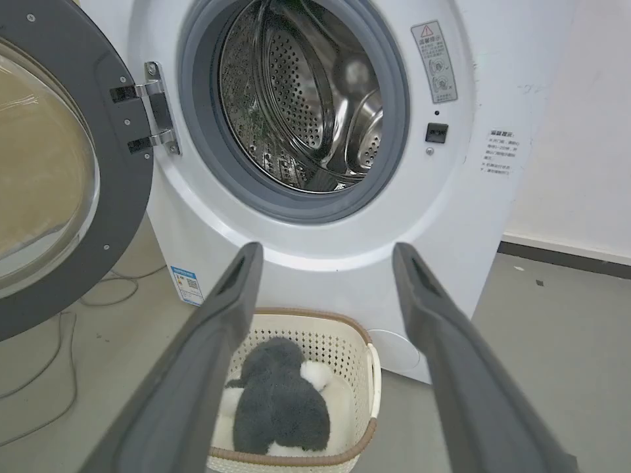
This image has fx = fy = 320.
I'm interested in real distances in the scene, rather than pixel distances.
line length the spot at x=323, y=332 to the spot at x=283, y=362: 8.7 cm
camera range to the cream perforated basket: 57.5 cm
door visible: yep
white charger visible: nope
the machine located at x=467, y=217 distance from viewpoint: 38.2 cm
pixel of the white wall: x=625, y=132
